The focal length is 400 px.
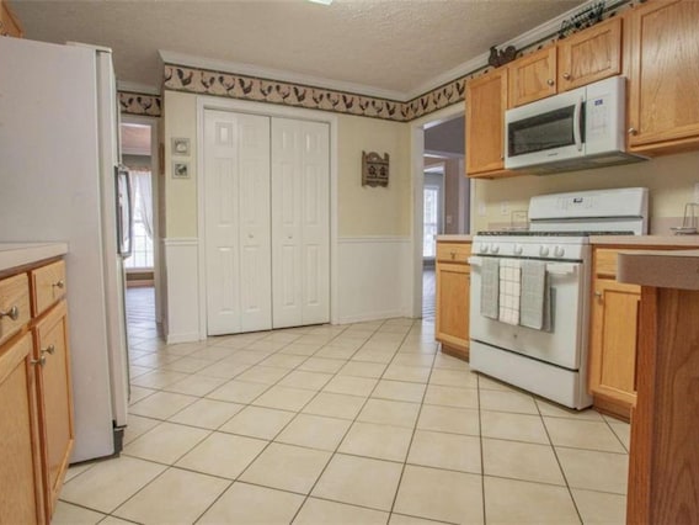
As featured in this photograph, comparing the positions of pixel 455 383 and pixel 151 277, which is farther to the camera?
pixel 151 277

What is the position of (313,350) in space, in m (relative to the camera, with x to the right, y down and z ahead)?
(-0.29, 0.69, 3.13)

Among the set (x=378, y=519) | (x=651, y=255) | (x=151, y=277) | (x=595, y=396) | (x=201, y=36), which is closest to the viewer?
(x=651, y=255)

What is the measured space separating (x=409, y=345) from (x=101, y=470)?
7.42ft

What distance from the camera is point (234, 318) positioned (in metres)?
3.58

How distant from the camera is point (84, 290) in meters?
1.50

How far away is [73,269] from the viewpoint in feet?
4.85

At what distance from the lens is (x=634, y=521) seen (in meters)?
0.58

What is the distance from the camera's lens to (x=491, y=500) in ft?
4.48

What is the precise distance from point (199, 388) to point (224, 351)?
0.75m

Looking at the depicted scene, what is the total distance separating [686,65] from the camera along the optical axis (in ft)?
6.11

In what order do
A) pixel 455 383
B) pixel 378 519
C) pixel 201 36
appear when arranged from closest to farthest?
pixel 378 519 < pixel 455 383 < pixel 201 36

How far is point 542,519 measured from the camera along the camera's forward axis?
4.19ft

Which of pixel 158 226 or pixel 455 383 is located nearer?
pixel 455 383

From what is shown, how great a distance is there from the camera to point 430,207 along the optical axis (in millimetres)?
9484

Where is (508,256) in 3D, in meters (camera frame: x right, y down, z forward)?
(0.92, -0.03, 2.33)

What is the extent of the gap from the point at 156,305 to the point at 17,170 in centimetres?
309

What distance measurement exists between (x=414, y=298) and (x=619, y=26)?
2835 millimetres

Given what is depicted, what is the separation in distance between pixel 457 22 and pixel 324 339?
2598 mm

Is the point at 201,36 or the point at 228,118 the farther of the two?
the point at 228,118

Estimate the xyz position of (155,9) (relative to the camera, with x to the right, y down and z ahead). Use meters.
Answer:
(-1.25, -1.63, 2.56)

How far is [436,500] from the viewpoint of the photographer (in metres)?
1.36

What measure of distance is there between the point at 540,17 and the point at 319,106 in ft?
6.37
